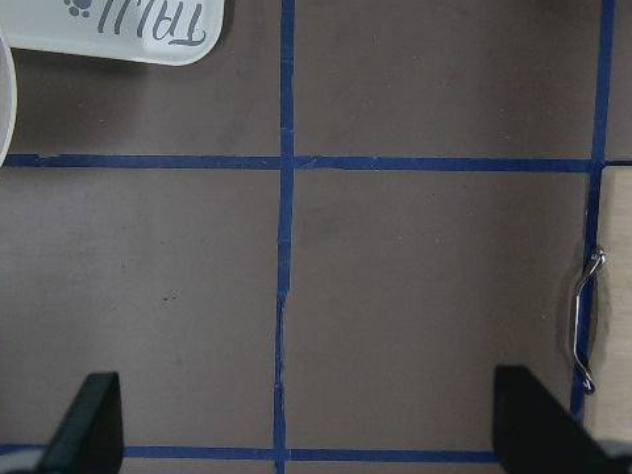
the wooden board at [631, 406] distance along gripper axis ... 30.2 centimetres
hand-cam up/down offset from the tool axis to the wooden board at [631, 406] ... down by 16.3 centimetres
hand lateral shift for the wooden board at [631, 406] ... right by 28.0 centimetres
